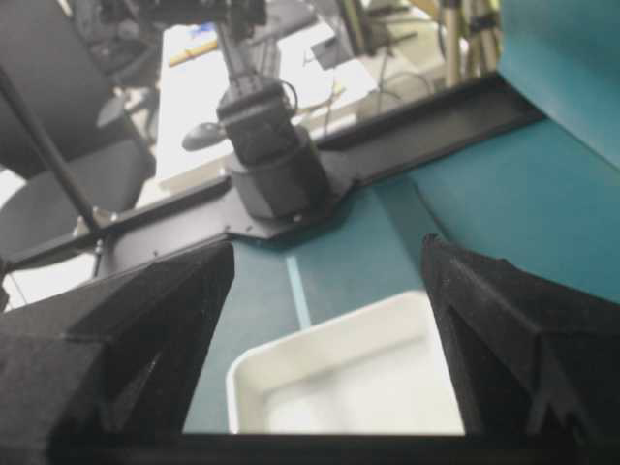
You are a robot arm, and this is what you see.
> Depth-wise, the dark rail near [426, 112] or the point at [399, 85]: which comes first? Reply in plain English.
Of the dark rail near [426, 112] and the point at [399, 85], the shallower in depth is the dark rail near [426, 112].
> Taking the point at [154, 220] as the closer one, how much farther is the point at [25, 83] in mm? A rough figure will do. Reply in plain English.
With the point at [154, 220] set to zero depth, the point at [25, 83] sits at 688 millimeters.
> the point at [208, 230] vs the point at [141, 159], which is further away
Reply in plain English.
Comparing the point at [208, 230] with the point at [141, 159], the object at greater depth is the point at [141, 159].
